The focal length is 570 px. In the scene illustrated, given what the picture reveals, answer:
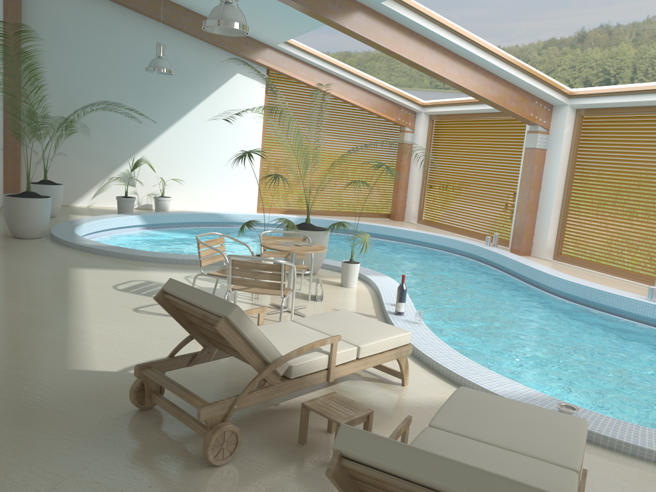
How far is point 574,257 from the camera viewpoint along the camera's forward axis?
1137 centimetres

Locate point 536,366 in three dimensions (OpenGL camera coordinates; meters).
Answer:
(2.16, -1.24, -5.87)

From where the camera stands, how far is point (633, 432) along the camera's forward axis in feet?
12.3

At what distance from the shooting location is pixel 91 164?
1294 centimetres

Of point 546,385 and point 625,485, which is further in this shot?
point 546,385

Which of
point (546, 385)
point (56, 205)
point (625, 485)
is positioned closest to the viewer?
point (625, 485)

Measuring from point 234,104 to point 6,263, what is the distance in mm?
8045

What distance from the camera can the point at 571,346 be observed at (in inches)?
263

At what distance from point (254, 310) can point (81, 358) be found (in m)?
1.43

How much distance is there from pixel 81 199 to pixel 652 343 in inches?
456

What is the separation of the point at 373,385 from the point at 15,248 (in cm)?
609

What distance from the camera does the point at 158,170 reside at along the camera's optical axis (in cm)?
1356

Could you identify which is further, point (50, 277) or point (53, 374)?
point (50, 277)

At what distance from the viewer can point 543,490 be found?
1.54 metres

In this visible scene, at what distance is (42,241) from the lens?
862 cm

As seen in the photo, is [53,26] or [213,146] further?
[213,146]

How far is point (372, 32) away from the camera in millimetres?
9455

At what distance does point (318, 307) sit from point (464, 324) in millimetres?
2018

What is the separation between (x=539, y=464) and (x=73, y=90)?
1273 cm

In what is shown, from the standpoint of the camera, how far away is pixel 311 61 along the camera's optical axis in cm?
1403

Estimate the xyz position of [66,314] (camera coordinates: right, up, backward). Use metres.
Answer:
(-2.45, -0.65, -5.32)

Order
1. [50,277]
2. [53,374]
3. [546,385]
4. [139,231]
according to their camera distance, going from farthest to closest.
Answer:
[139,231], [50,277], [546,385], [53,374]

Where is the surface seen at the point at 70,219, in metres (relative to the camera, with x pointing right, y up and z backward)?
(-5.00, 0.52, -11.04)
